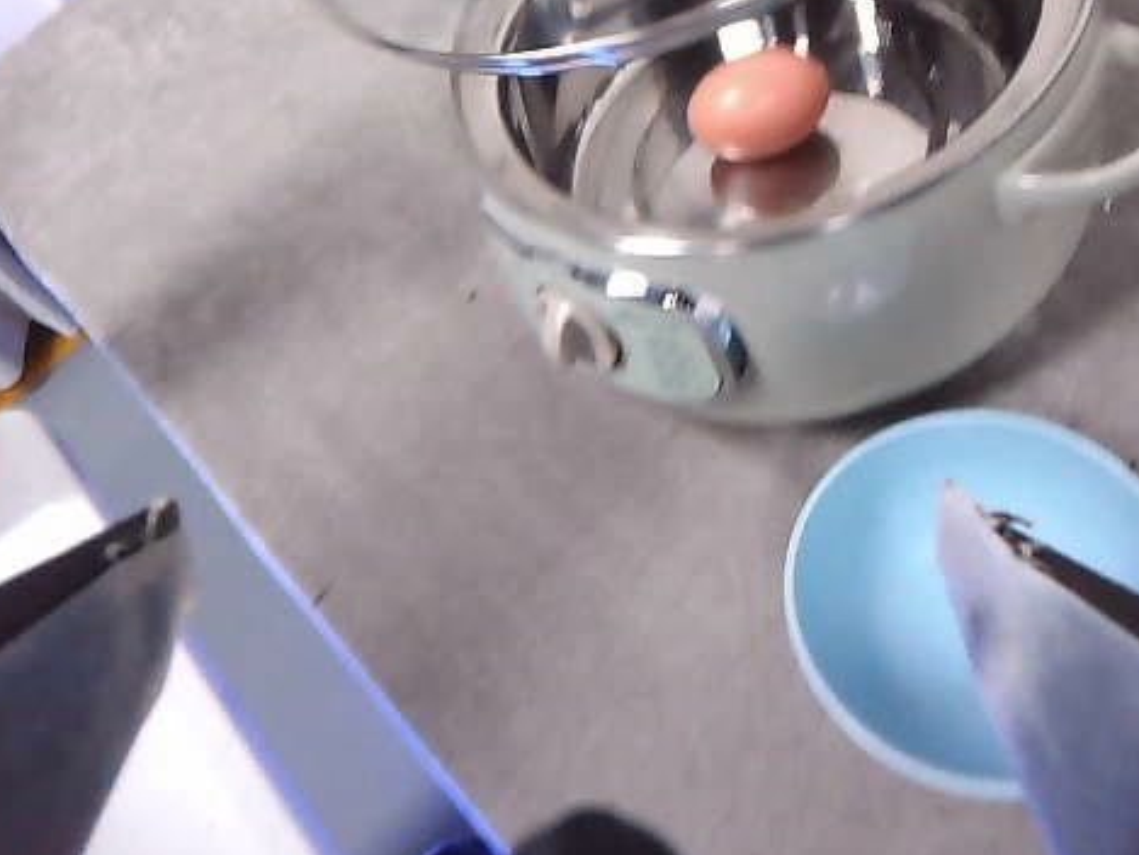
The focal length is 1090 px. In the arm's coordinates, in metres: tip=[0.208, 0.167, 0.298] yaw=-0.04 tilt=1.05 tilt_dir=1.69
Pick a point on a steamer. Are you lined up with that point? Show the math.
Steamer: at (824, 227)
Going straight down, the gripper lands: below the image
Gap right in the image ≈ 0.041 m
Gap up in the image ≈ 0.168 m
Image right, in the arm's axes = (cos(yaw), sin(yaw)) = (cos(-0.04), sin(-0.04)) = (0.999, -0.040)
Image up, in the arm's axes = (-sin(yaw), cos(yaw)) = (0.040, 0.999)
Move = gap right × image right + gap up × image up = 0.041 × (0.999, -0.040) + 0.168 × (0.040, 0.999) = (0.048, 0.166) m
New position = tip + move = (0.208, 0.167) + (0.048, 0.166) = (0.256, 0.333) m
Length of the move = √(0.048² + 0.166²) = 0.173 m
Lined up (within 0.02 m)? 0.173 ≥ 0.02, so no
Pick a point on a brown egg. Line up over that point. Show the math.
Brown egg: at (756, 103)
Going straight down, the gripper lands: below the image
Gap right in the image ≈ 0.026 m
Gap up in the image ≈ 0.271 m
Image right, in the arm's axes = (cos(yaw), sin(yaw)) = (cos(-0.04), sin(-0.04)) = (0.999, -0.040)
Image up, in the arm's axes = (-sin(yaw), cos(yaw)) = (0.040, 0.999)
Move = gap right × image right + gap up × image up = 0.026 × (0.999, -0.040) + 0.271 × (0.040, 0.999) = (0.037, 0.270) m
New position = tip + move = (0.208, 0.167) + (0.037, 0.270) = (0.245, 0.437) m
Length of the move = √(0.037² + 0.270²) = 0.273 m
Lined up to begin with (within 0.02 m)? 0.273 ≥ 0.02, so no
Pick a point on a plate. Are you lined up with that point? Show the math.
Plate: at (885, 591)
Going straight down, the gripper lands: below the image
Gap right in the image ≈ 0.045 m
Gap up in the image ≈ 0.101 m
Image right, in the arm's axes = (cos(yaw), sin(yaw)) = (cos(-0.04), sin(-0.04)) = (0.999, -0.040)
Image up, in the arm's axes = (-sin(yaw), cos(yaw)) = (0.040, 0.999)
Move = gap right × image right + gap up × image up = 0.045 × (0.999, -0.040) + 0.101 × (0.040, 0.999) = (0.049, 0.099) m
New position = tip + move = (0.208, 0.167) + (0.049, 0.099) = (0.257, 0.266) m
Length of the move = √(0.049² + 0.099²) = 0.110 m
Lined up (within 0.02 m)? 0.110 ≥ 0.02, so no
